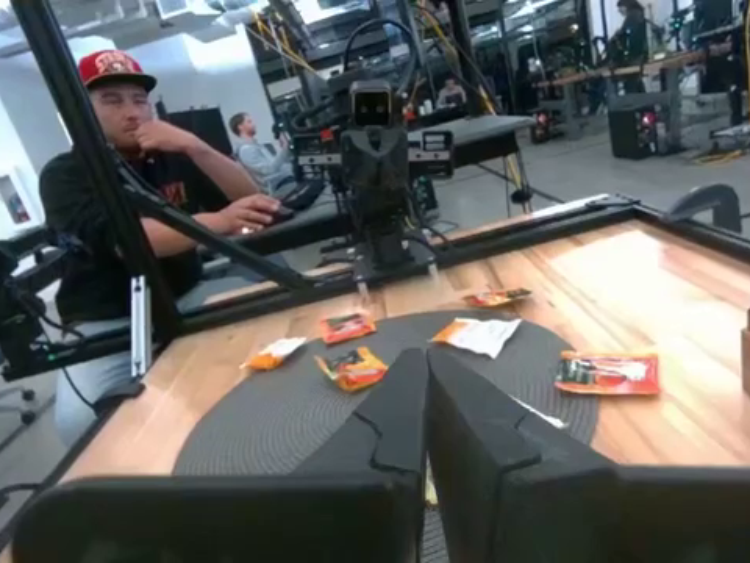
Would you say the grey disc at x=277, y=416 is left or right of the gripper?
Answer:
I'd say left.
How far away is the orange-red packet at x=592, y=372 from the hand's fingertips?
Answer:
Approximately 351 millimetres.
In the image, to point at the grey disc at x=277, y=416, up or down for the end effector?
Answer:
Down, as the camera sees it.
